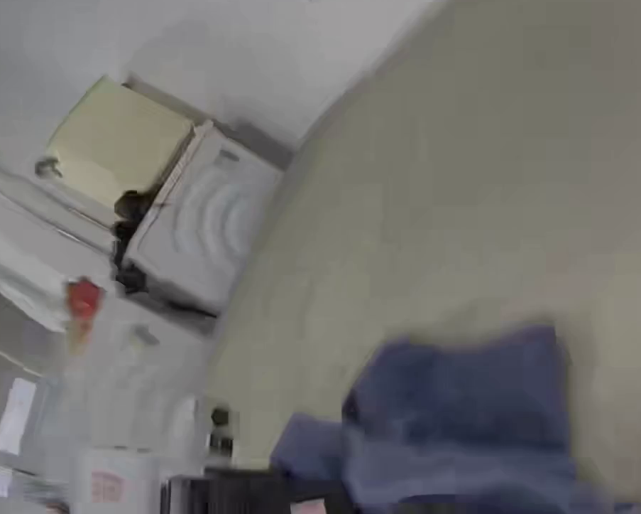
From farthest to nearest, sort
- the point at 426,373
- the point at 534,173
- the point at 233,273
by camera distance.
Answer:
1. the point at 233,273
2. the point at 534,173
3. the point at 426,373

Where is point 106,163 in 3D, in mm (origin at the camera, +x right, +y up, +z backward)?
(-747, 332, -1288)

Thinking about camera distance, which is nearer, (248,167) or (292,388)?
(292,388)

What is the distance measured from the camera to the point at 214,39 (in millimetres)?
1239

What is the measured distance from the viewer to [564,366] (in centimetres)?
17.0

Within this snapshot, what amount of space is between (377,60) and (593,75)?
934 millimetres

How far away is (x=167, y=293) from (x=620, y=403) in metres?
1.26

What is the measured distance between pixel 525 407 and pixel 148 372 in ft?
3.66

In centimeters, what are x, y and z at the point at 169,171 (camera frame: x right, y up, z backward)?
(-54.0, 30.5, -137.9)

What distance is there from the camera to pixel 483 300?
0.811ft

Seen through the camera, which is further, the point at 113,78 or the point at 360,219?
the point at 113,78

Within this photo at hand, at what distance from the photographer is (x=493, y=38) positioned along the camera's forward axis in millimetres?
528

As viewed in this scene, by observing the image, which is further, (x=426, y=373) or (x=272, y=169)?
(x=272, y=169)

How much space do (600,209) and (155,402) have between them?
1.16m

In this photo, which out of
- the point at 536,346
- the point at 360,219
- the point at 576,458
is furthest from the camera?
the point at 360,219

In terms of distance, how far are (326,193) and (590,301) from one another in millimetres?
648

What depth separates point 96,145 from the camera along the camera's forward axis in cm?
128.6

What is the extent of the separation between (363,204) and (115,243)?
3.407 feet

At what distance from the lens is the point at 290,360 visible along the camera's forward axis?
48.2 centimetres

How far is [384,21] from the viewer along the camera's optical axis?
98.5 centimetres

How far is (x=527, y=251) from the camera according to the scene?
23.4 centimetres

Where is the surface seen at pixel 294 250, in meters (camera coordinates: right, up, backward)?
(-0.049, 0.012, -0.757)

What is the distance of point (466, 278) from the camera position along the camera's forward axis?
10.82 inches
